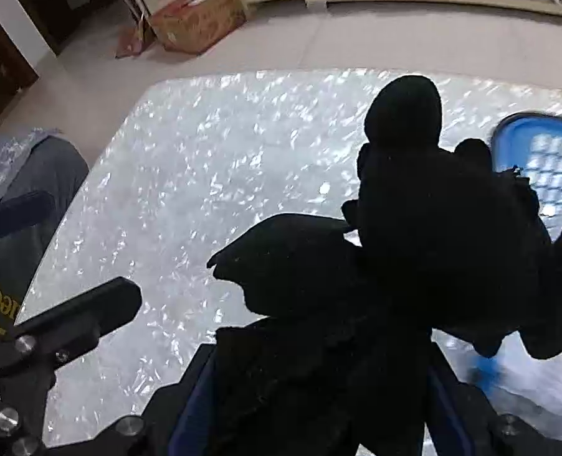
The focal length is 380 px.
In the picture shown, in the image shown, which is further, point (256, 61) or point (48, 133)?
point (256, 61)

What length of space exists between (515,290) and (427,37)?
1.414m

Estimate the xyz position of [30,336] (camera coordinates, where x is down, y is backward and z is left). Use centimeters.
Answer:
(3.1, -9.5, 7.8)

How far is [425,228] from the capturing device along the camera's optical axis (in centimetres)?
8.4

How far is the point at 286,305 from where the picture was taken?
0.311 feet

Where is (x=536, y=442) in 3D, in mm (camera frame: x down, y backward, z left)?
(44, -56, -52)

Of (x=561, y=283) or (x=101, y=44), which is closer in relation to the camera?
(x=561, y=283)

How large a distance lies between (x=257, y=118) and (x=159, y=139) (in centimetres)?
14.7

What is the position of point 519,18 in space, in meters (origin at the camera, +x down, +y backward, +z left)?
(-0.875, -1.149, -0.930)

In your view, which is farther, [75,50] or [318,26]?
[75,50]

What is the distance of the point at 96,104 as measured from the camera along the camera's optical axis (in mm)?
1682

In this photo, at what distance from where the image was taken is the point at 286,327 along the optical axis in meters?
0.095

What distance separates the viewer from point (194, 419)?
79mm

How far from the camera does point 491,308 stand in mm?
77

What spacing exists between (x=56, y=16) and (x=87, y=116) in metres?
2.426

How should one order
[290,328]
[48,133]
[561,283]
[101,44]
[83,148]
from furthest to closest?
[101,44] → [83,148] → [48,133] → [290,328] → [561,283]

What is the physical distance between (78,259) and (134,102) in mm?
1309

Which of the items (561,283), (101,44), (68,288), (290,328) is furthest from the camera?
(101,44)

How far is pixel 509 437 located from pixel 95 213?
0.508m

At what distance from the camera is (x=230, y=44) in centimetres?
153.3

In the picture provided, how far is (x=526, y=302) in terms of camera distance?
7.2 cm

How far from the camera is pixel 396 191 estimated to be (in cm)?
9.4

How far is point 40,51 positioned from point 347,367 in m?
3.333
